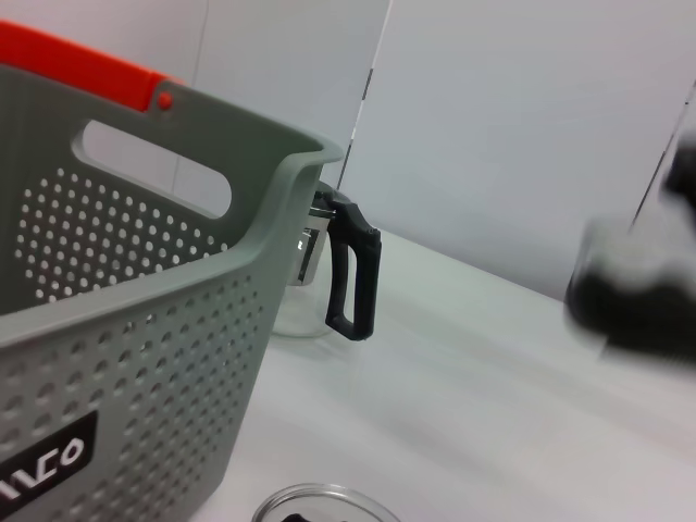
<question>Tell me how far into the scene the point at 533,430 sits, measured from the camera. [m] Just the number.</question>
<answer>0.53</answer>
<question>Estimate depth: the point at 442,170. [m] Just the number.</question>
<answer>0.90</answer>
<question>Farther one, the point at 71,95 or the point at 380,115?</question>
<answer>point at 380,115</answer>
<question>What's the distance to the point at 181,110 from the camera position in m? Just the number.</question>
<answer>0.36</answer>
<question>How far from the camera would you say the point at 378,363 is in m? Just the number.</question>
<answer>0.55</answer>
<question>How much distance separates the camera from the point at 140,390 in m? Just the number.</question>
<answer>0.23</answer>
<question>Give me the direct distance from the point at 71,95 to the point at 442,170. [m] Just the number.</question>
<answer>0.59</answer>
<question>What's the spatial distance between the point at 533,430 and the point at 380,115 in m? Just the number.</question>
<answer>0.52</answer>
